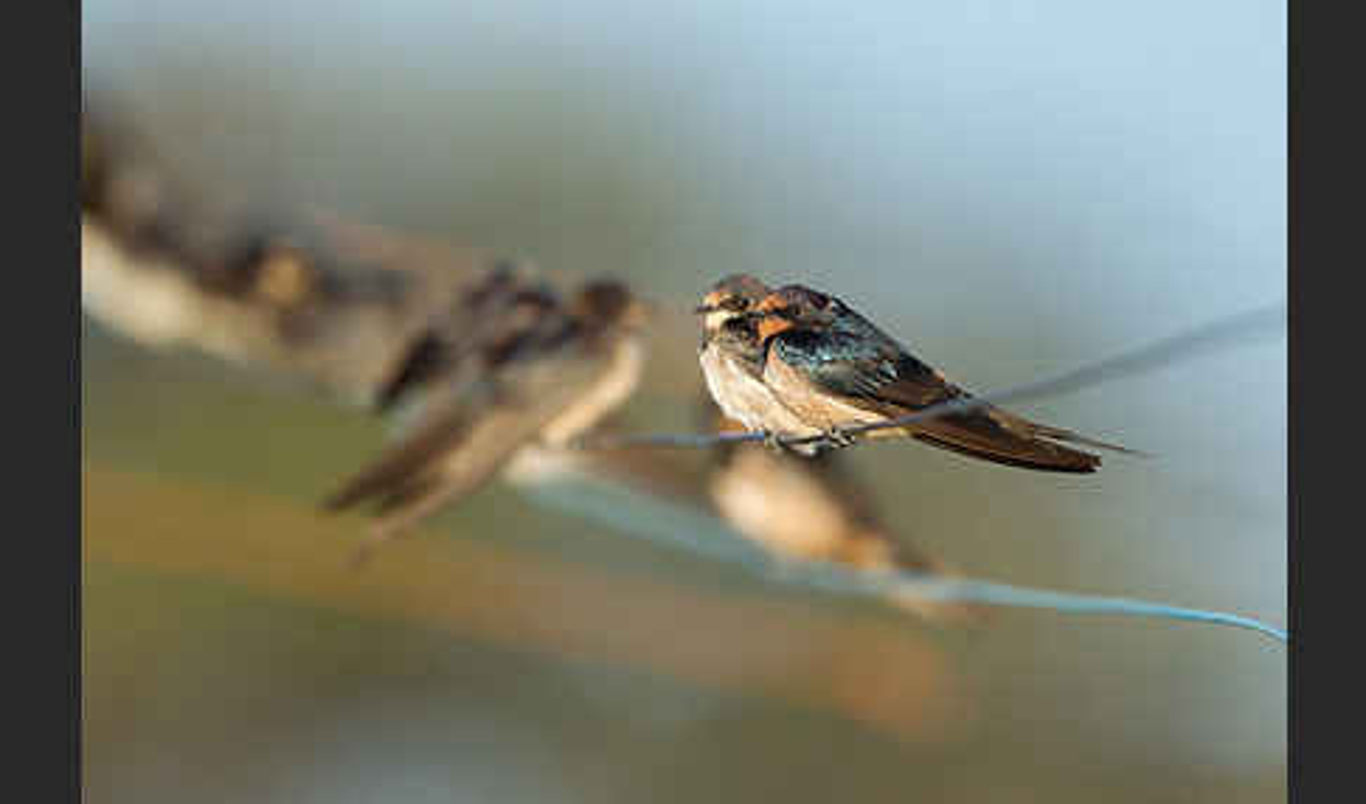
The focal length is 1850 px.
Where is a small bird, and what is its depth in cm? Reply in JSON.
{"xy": [886, 389], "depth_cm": 64.4}
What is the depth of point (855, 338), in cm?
65.6
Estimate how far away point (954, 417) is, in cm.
62.1
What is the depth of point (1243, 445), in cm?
95.5
